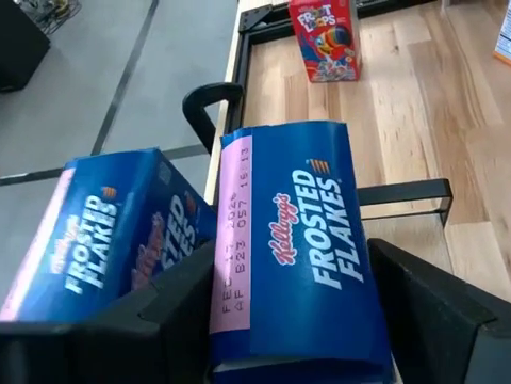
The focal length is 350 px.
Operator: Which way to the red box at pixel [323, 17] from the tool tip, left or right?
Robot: For the red box at pixel [323, 17], it's right.
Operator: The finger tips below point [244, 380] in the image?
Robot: No.
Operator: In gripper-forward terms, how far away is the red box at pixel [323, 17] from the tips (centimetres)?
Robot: 37.6 centimetres or so.
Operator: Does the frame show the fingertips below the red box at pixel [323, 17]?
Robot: Yes.
